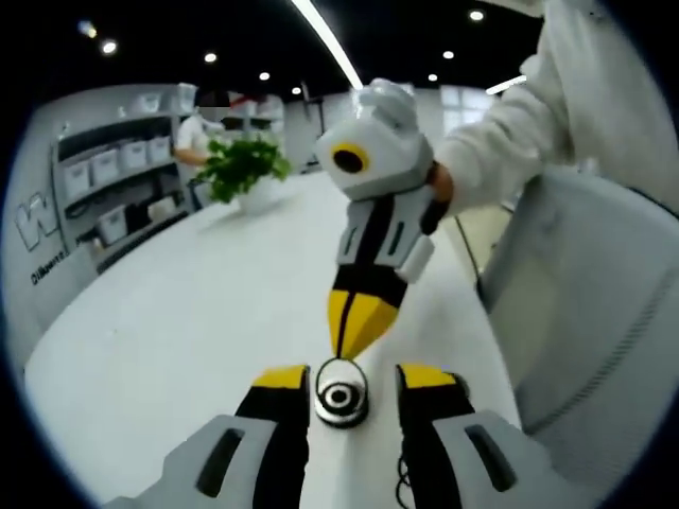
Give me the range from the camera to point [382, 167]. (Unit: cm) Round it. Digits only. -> 14
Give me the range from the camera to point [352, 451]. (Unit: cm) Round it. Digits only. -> 12
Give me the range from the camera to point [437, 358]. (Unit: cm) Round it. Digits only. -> 19
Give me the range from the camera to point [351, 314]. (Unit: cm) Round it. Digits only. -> 15
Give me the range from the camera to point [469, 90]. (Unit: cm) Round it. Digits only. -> 346
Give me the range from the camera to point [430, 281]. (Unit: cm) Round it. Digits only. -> 30
